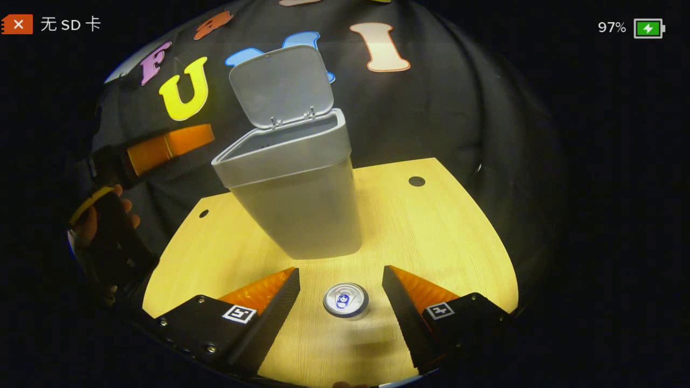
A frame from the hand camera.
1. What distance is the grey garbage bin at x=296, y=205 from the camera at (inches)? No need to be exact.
9
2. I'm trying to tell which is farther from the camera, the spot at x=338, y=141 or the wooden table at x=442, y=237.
wooden table at x=442, y=237
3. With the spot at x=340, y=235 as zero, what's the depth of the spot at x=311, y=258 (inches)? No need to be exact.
2
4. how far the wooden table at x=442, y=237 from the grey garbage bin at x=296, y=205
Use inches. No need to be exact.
12
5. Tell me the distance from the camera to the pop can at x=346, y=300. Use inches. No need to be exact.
7
